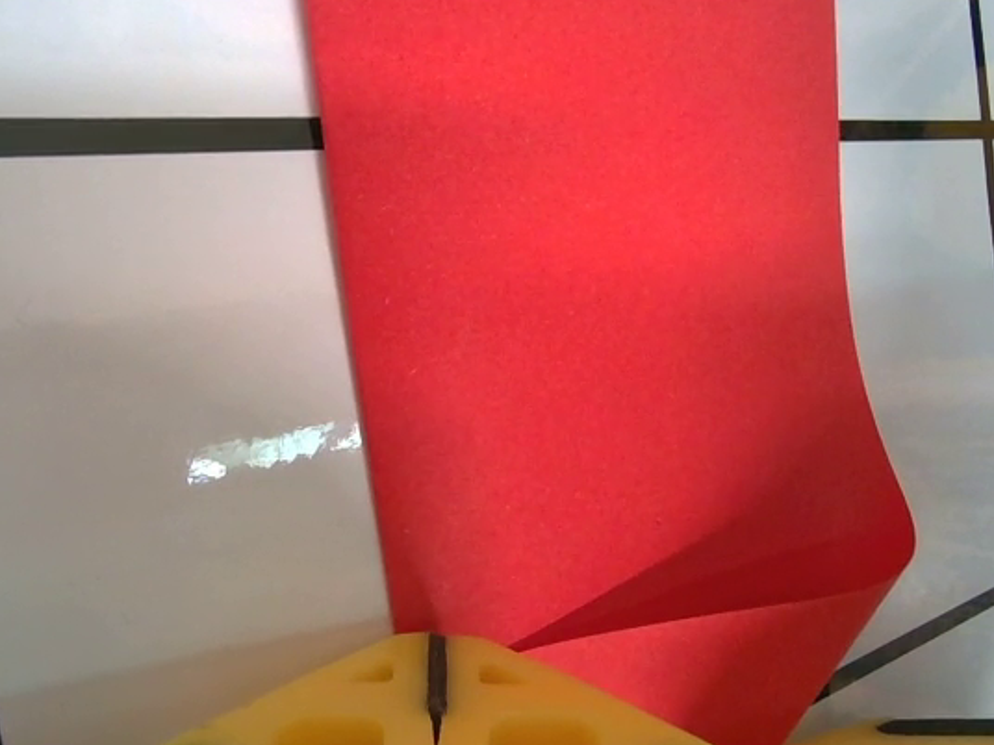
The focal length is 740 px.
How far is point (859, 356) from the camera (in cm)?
13.7
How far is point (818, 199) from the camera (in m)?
0.13
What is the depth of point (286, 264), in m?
0.09
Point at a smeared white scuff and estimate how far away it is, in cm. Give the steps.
Location: (210, 466)
Opposite edges: (188, 468), (358, 430)
Size in the image = √((358 − 188)² + (468 − 430)²) = 174 px
Physical size ≈ 2.1 cm
Depth = focal length × physical size ÷ size in the image = 740 × 2.1 ÷ 174 = 8.9 cm
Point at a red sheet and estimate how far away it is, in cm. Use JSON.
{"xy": [635, 484], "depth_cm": 10.9}
